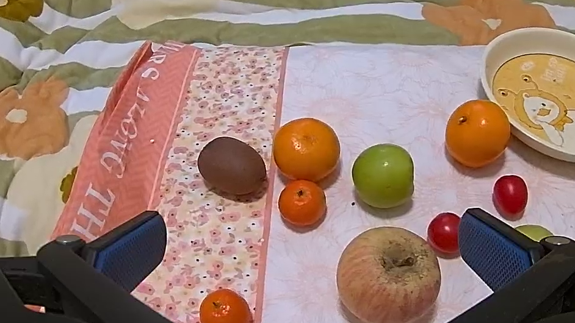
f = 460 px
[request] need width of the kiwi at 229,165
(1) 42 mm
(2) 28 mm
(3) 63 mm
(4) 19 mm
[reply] (3) 63 mm
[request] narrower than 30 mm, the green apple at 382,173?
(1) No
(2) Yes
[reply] (1) No
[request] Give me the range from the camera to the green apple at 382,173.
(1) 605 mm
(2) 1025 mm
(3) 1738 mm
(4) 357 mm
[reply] (4) 357 mm
